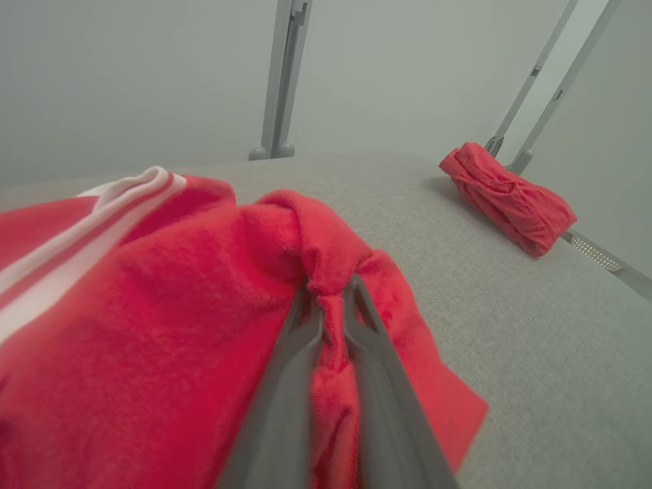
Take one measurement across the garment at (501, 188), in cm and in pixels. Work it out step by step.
Physical size ≈ 14.4 cm
Edges: (456, 149), (557, 237)
Apparent size = sqrt((557 - 456)^2 + (237 - 149)^2) = 134 px
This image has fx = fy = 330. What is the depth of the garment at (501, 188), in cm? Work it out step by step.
Depth = focal length * physical size / apparent size = 330 * 14.4 / 134 = 35.5 cm
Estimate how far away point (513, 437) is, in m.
0.189
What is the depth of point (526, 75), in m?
1.082
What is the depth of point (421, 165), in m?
0.473
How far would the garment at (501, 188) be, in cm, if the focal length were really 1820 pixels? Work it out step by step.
Depth = focal length * physical size / apparent size = 1820 * 14.4 / 134 = 195.6 cm
